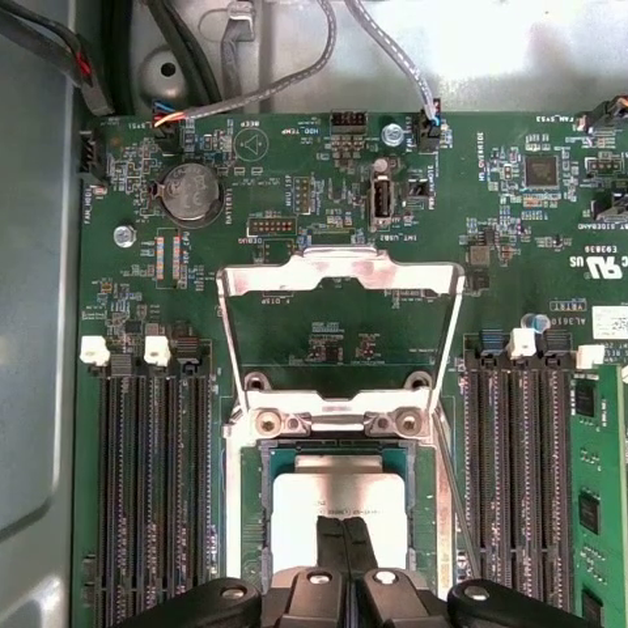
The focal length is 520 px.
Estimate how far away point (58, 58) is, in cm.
14.7
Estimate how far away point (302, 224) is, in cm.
18.1
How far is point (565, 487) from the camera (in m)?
0.17
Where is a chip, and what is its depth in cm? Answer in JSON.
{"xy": [539, 166], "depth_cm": 18.0}
